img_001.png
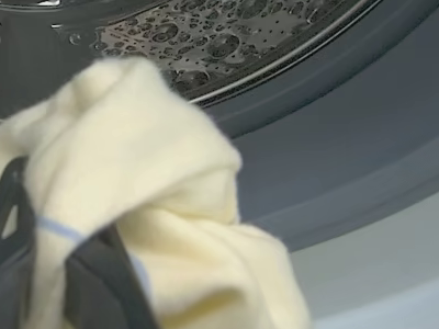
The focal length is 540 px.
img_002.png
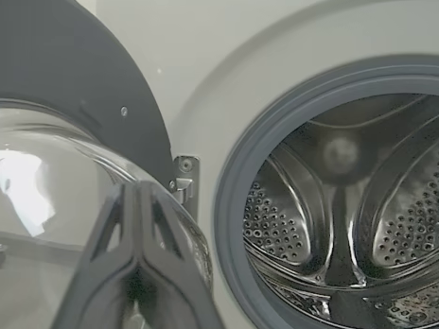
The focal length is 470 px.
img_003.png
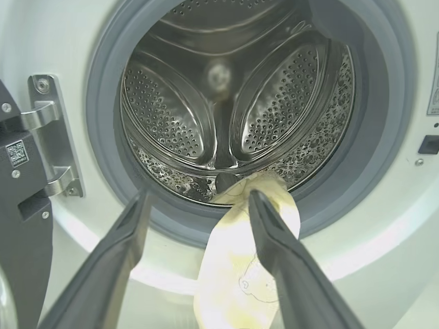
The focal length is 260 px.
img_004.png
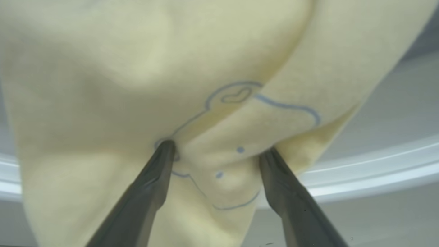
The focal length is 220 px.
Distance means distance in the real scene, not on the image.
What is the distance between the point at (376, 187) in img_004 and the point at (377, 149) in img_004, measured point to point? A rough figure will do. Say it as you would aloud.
One inch.
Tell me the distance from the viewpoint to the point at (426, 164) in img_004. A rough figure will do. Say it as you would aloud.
Five inches.
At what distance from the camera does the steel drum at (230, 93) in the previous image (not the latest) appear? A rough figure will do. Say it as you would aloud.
Twenty-two inches.
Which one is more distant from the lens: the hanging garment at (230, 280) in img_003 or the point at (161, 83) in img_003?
The point at (161, 83) in img_003.
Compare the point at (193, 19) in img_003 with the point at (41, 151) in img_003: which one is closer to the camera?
The point at (41, 151) in img_003.
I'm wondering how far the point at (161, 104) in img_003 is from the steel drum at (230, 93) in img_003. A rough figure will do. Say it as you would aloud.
Six inches.
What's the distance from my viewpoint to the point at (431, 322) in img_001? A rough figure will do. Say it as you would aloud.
Eleven inches.
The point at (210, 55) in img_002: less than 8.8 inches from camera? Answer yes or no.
No.
